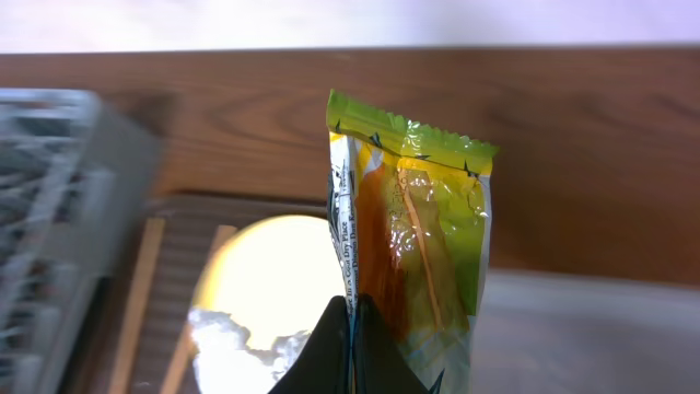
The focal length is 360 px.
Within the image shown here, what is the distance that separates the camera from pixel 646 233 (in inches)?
12.55

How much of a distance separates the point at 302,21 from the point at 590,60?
329mm

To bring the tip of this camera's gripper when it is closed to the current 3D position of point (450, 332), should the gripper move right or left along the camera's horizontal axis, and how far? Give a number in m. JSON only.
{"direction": "right", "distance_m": 0.033}

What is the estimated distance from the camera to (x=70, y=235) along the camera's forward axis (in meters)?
0.325

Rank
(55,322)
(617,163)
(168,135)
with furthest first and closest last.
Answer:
(168,135)
(617,163)
(55,322)

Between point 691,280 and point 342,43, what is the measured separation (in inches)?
16.64

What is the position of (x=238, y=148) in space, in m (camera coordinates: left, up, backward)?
(0.128, 0.056, -0.421)

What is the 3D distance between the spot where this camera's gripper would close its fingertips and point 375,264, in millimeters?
19

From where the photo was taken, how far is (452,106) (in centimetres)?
39.6

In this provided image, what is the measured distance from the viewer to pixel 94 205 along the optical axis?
347 mm

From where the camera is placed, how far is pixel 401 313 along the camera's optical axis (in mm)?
107

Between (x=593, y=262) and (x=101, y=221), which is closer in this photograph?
(x=593, y=262)

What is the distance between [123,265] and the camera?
0.380 m

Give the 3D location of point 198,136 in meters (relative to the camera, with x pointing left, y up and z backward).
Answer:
(0.183, 0.073, -0.437)

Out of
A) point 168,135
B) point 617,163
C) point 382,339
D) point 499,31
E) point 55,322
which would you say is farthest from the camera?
point 168,135

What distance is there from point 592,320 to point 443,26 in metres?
0.327

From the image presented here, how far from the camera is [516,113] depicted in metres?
0.381

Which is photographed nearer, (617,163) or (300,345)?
(300,345)

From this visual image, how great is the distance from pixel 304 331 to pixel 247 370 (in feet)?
0.207

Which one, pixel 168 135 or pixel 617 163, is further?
pixel 168 135

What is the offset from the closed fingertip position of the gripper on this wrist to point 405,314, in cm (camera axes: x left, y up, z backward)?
(-1.8, -0.1, -1.2)

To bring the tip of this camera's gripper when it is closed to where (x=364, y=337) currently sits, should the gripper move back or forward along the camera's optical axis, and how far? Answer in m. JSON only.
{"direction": "back", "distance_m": 0.026}

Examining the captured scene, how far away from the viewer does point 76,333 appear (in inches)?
13.16

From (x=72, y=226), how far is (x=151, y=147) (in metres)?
0.124

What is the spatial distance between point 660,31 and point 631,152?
0.460 feet

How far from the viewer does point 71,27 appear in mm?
477

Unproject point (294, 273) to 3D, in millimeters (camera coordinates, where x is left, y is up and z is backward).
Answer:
(51, -76, -349)
